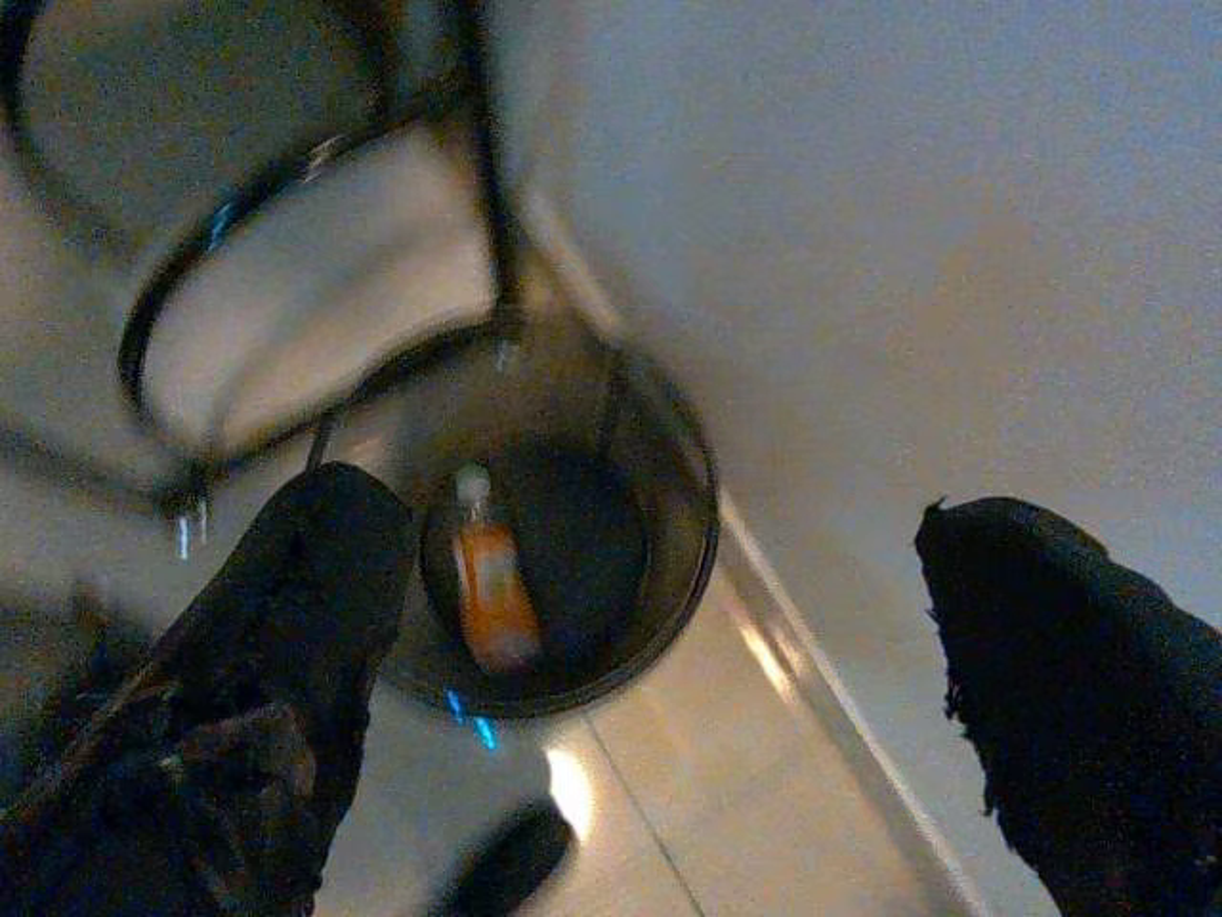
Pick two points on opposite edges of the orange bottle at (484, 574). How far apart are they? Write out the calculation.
Real size ≈ 16.9 cm
Opposite edges: (456, 477), (513, 672)
Size in pixels = √((513 - 456)² + (672 - 477)²) = 203 px
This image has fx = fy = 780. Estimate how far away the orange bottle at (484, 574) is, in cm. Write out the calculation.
Distance from the camera = focal length · real size / size in pixels = 780 · 16.9 / 203 = 64.9 cm
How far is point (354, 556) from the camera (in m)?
0.084
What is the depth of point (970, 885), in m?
0.596
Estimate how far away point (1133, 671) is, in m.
0.067
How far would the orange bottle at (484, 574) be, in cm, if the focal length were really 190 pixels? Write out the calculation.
Distance from the camera = focal length · real size / size in pixels = 190 · 16.9 / 203 = 15.8 cm
